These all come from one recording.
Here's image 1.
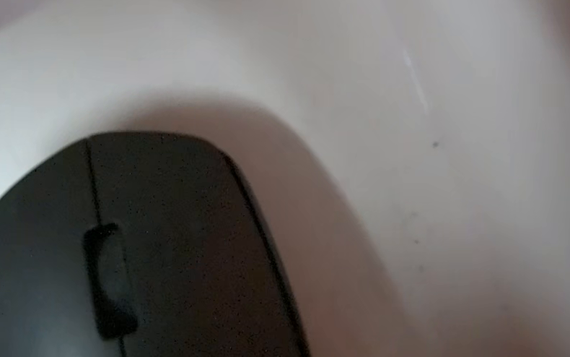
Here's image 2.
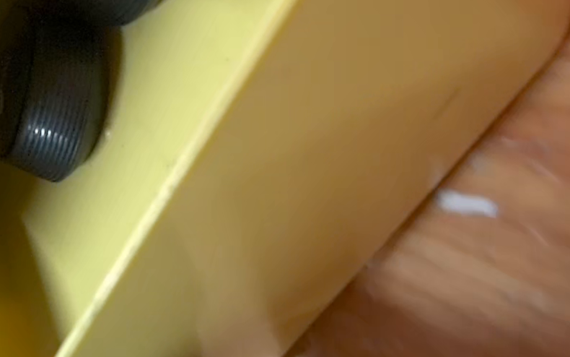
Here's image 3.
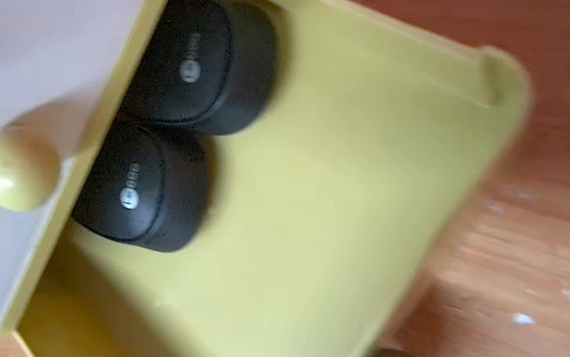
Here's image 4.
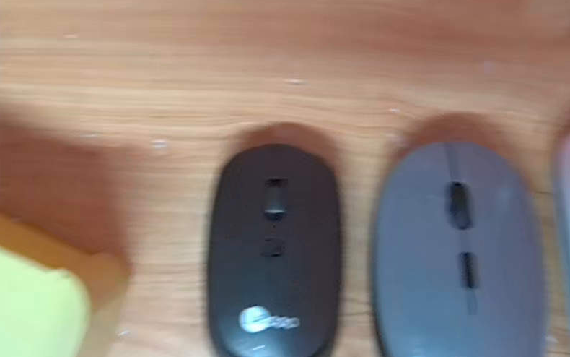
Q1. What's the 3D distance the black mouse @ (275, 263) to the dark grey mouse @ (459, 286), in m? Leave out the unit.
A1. 0.069

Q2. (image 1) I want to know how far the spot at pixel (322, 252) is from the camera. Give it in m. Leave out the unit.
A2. 0.106

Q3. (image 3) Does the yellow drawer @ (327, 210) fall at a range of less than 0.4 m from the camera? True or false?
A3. True.

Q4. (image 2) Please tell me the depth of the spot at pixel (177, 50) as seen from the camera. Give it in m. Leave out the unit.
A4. 0.131

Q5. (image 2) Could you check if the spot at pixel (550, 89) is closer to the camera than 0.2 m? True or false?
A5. True.

